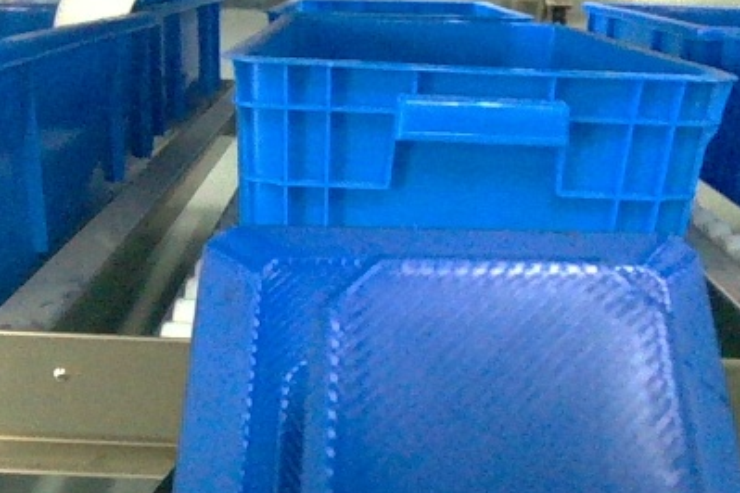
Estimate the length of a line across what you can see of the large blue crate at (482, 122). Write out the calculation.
Actual size: about 29.8 cm
Edges: (238, 117), (715, 128)
Apparent size = sqrt((715 - 238)^2 + (128 - 117)^2) = 477 px
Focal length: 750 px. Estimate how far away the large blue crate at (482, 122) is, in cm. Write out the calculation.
Distance = focal length * actual size / apparent size = 750 * 29.8 / 477 = 46.9 cm
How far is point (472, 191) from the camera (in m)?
0.48
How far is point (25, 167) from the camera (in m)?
0.52
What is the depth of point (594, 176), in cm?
47.7
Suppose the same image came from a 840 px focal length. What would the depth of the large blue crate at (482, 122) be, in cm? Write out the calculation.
Distance = focal length * actual size / apparent size = 840 * 29.8 / 477 = 52.5 cm
